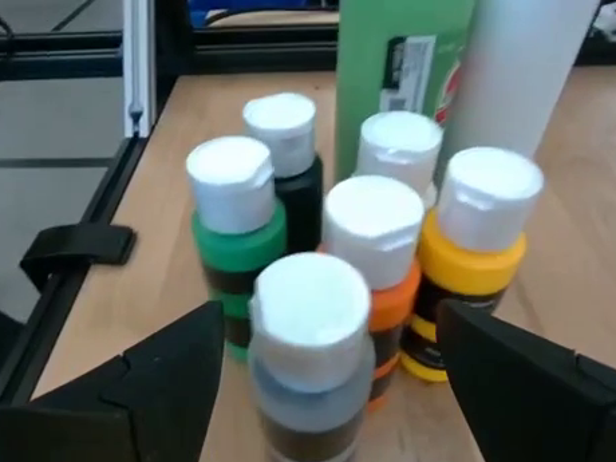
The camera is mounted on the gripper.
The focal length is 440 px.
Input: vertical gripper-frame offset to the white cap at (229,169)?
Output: up by 0.030 metres
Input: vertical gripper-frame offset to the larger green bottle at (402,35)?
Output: up by 0.071 metres
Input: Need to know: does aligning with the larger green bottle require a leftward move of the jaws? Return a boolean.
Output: false
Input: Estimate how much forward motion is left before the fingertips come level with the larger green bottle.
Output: 0.072 metres
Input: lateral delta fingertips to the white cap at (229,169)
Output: left by 0.028 metres
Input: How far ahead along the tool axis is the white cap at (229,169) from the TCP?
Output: 0.039 metres
